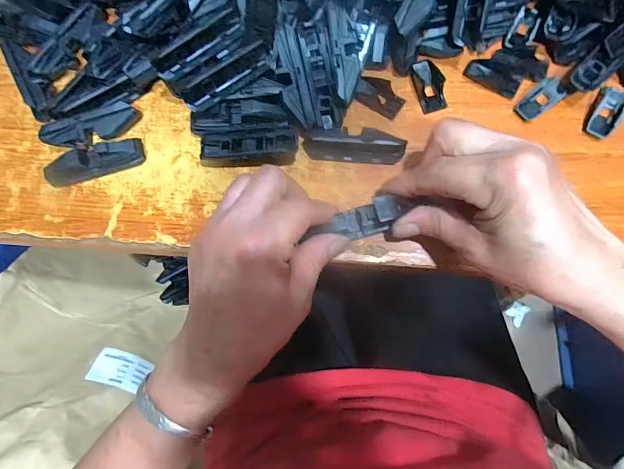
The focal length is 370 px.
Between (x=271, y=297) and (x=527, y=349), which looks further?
(x=527, y=349)

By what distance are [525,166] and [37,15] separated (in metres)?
0.382

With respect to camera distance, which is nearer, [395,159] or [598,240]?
[598,240]

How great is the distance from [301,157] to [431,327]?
11.15 inches

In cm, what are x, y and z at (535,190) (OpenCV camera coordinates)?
(11.1, -2.2, 18.6)

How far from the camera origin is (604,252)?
193mm

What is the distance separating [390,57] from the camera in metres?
0.297

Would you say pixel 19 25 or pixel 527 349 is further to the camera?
pixel 527 349

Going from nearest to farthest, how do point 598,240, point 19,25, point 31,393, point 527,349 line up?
point 598,240 < point 19,25 < point 31,393 < point 527,349

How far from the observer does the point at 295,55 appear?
26.2 cm

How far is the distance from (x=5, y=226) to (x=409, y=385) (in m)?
0.392

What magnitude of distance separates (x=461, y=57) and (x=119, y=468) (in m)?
0.368

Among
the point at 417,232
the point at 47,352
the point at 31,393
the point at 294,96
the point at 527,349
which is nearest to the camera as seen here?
the point at 417,232

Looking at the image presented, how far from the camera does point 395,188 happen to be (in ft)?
0.791

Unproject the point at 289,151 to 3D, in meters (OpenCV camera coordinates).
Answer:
(-0.016, -0.060, 0.269)

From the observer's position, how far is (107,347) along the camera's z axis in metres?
0.597

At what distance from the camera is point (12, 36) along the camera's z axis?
315 millimetres

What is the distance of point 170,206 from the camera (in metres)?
0.280

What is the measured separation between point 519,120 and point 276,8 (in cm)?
20.0

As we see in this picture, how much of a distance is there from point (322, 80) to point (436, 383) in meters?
0.319

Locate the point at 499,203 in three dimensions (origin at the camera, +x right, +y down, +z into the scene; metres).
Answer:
(0.097, -0.016, 0.193)

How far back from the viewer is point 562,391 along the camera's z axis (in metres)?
0.765

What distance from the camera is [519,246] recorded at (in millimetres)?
193
